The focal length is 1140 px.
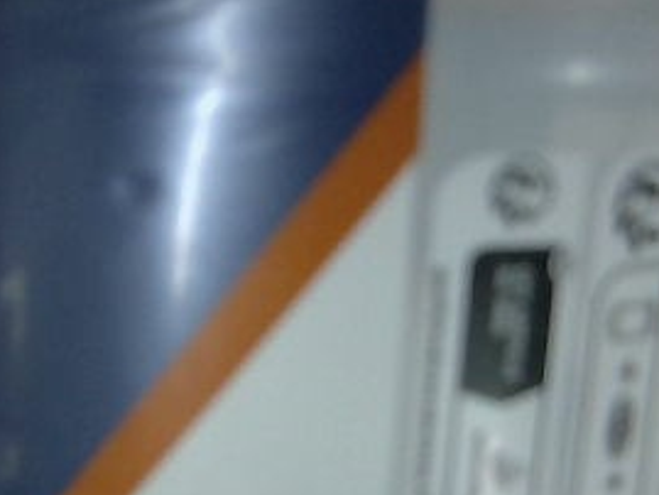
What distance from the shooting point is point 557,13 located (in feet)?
0.259

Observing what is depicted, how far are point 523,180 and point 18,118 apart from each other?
0.117 feet

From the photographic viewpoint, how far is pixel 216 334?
0.078 metres

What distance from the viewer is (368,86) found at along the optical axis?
0.249 feet

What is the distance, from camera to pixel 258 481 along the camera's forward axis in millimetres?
80

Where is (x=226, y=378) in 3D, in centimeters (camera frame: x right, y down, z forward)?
(-0.7, 0.9, 7.9)

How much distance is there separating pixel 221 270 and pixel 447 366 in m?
0.017

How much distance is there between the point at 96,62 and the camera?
7.7 centimetres

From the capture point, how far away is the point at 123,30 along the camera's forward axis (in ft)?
0.249

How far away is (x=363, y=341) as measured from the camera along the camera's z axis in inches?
3.09

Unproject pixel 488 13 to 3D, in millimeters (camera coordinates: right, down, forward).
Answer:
(10, -15, 77)

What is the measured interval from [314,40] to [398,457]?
1.14 inches

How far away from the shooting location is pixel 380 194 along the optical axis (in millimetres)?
77

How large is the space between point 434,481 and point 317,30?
0.032m

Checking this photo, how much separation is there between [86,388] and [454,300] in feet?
0.088

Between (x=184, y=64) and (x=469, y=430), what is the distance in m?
0.032

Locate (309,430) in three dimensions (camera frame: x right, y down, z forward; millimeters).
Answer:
(-1, 13, 79)

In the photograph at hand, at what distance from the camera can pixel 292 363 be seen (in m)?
0.078
